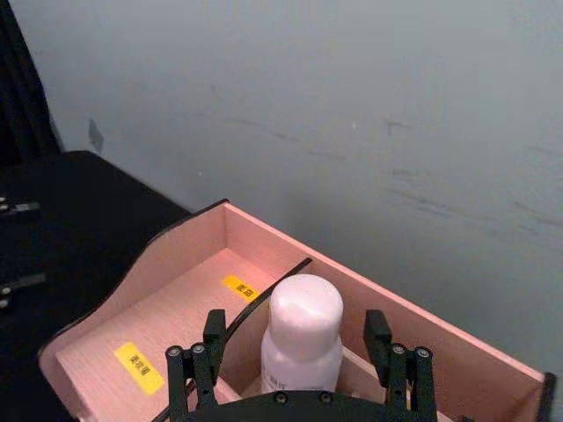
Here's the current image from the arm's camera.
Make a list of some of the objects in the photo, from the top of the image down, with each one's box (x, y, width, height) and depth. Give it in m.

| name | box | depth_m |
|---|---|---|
| pink wooden shelf box | [40, 201, 504, 221] | 0.303 |
| white plastic bottle | [261, 274, 82, 120] | 0.160 |

